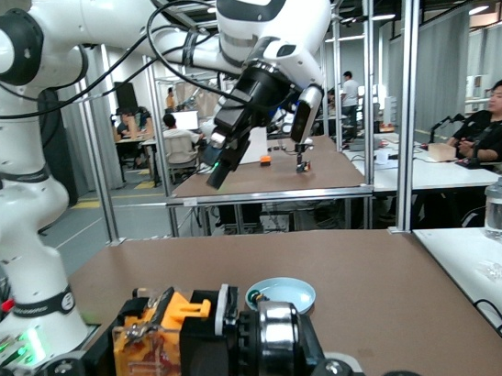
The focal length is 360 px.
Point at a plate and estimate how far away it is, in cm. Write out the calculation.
Position in the image: (293, 291)
Endpoints: (247, 291), (315, 296)
Span in the image = sqrt((315 - 247)^2 + (296 - 291)^2) = 68 px
Physical span ≈ 18.1 cm
Depth = focal length * physical span / span in the image = 360 * 18.1 / 68 = 95.8 cm
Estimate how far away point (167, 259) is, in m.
1.27
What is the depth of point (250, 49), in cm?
54.7
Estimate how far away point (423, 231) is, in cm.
130.5
